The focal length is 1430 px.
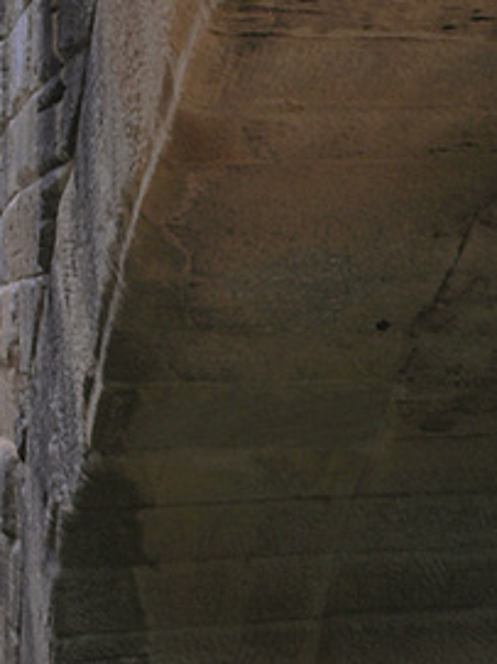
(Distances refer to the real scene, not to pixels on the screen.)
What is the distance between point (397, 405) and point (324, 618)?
28.3 inches

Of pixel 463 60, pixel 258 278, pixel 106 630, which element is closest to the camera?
pixel 463 60

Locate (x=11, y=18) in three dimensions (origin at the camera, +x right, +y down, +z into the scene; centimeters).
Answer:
(-64, -85, 380)

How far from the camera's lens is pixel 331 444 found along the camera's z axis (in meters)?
3.17

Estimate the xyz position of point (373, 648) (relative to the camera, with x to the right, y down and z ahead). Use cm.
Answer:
(30, 77, 361)

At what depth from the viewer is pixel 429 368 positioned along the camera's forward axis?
3.00 meters

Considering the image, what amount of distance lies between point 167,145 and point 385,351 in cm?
82

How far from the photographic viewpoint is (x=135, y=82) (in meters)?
2.47

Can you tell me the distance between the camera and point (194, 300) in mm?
2708

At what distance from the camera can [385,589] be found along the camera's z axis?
11.6ft

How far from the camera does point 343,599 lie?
353 cm

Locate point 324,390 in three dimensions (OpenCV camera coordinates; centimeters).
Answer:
(16, 12, 300)

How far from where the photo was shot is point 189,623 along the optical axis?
11.3 ft

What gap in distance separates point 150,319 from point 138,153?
0.39 meters

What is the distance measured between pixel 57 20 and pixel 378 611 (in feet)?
5.29

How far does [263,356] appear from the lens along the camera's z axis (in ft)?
9.43

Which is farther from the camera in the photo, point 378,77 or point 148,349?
point 148,349

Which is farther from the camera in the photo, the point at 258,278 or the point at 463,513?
the point at 463,513

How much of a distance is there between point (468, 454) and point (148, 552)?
76 centimetres

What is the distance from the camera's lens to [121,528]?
3.23 m

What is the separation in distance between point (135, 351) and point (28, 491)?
0.90m

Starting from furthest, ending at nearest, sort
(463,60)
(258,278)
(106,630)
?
(106,630) > (258,278) > (463,60)

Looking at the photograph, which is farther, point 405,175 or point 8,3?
point 8,3
